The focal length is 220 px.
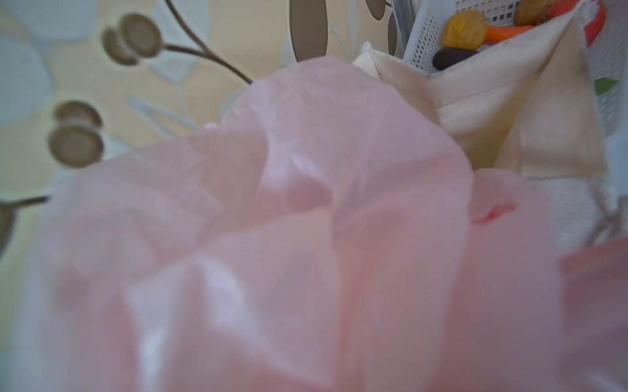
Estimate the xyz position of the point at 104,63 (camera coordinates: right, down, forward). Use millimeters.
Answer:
(-154, -91, 161)

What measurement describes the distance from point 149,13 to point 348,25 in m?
0.302

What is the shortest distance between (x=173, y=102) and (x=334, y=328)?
0.706ft

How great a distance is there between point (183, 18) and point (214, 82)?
51mm

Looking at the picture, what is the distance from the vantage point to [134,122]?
7.05 inches

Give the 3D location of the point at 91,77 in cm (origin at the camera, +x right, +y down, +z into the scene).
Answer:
(-15.9, -8.0, 15.7)

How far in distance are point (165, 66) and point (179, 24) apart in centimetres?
3.8

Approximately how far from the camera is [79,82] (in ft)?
0.503

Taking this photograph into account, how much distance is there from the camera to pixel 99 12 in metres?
0.155

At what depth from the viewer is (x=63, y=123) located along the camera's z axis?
15.1 cm

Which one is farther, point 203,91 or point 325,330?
point 203,91

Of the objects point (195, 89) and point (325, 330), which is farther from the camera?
point (195, 89)

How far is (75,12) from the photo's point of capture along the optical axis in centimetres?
14.7

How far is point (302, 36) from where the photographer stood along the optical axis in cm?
29.8

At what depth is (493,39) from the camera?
0.387 m

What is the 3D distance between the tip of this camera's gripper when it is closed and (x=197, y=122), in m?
0.203

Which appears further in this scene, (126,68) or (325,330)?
(126,68)

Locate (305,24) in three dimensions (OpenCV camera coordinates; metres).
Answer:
(-0.011, -0.219, 0.299)

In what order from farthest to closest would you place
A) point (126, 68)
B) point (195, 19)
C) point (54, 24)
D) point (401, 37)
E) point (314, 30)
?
point (401, 37) > point (314, 30) > point (195, 19) > point (126, 68) > point (54, 24)

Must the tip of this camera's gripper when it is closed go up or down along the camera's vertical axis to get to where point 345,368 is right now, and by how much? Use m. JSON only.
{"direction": "down", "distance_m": 0.027}

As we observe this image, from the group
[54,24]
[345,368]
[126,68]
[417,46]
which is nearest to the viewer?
[345,368]

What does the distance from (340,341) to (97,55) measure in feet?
0.787

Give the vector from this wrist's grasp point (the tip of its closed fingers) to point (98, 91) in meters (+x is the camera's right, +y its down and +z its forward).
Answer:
(-0.157, -0.123, 0.067)

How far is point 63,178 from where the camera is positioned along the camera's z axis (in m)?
0.154

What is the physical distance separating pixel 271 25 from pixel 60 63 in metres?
0.196

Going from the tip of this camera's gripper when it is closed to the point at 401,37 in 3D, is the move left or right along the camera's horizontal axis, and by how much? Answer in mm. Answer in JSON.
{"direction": "right", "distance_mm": 206}

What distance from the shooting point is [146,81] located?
181mm
